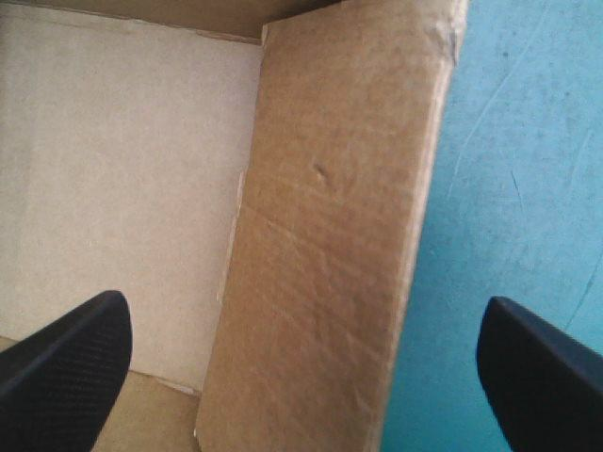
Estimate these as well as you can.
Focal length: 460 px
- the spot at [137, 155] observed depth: 0.240 meters
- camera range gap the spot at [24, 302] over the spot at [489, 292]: 0.039 meters
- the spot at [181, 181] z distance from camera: 0.237 meters
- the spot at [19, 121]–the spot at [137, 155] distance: 0.068 meters
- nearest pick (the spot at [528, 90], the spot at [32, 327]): the spot at [528, 90]
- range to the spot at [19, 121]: 0.249 meters
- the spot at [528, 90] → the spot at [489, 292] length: 0.093 meters
